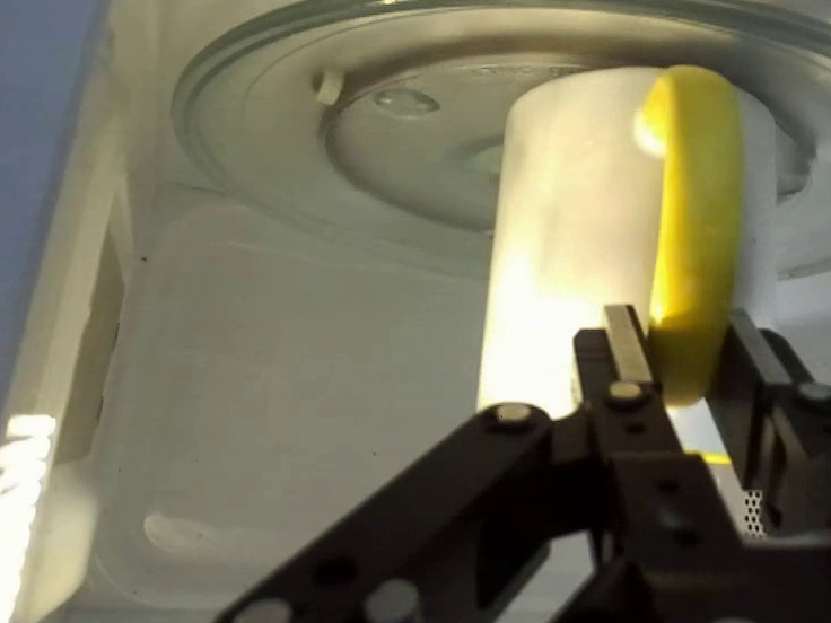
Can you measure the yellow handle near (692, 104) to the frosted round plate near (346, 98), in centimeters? Looks like 12.3cm.
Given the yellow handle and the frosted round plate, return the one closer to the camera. It looks like the yellow handle is nearer.
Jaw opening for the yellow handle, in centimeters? Approximately 1.6cm.
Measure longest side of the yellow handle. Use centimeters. I make the yellow handle about 7.1cm.
